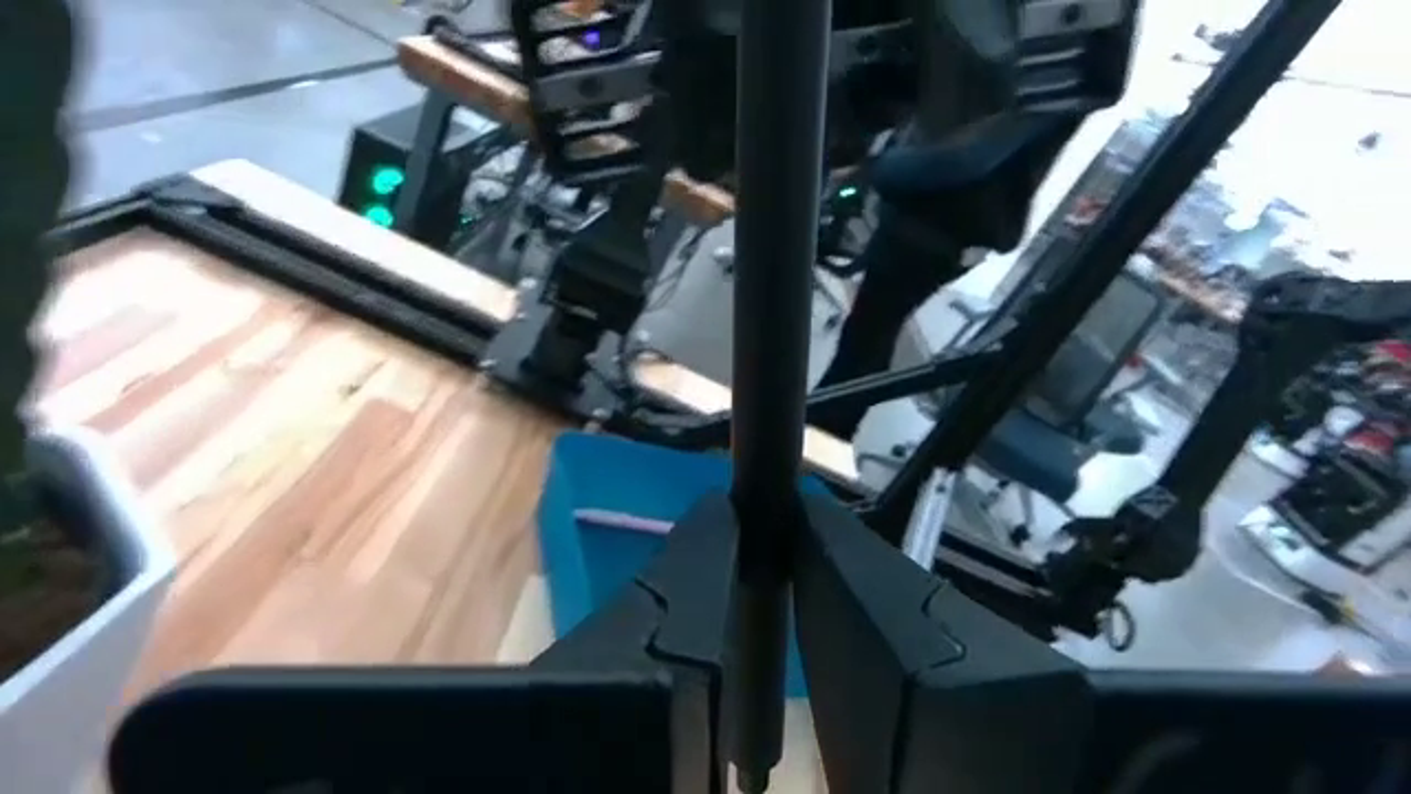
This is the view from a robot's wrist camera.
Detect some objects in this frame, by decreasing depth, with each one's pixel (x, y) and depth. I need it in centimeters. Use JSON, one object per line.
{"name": "black office chair", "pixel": [1065, 420], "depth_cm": 266.9}
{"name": "black computer tower", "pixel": [378, 153], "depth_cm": 187.9}
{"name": "pink pen", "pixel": [607, 519], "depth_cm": 57.0}
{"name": "blue plastic bin", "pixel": [585, 565], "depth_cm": 53.4}
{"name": "white container", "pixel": [58, 713], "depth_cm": 22.1}

